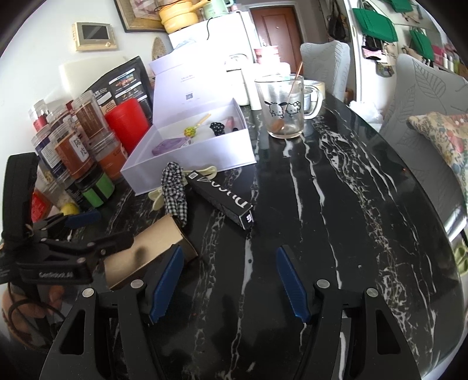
> What depth would a depth sensor at the camera report for the black box? Roughly is fine. Reply in plain English.
Around 7 inches.
> Could a parallel gripper set to 3 inches close around the black-and-white gingham scrunchie? Answer yes or no.
yes
> What is the distance between the camera and the black-and-white gingham scrunchie? Roughly is fine. Reply in plain English.
It's about 9 inches away.
> In this picture, how far from the camera is the red canister at (127, 120)? Roughly is fine. Reply in plain English.
I'd say 14 inches.
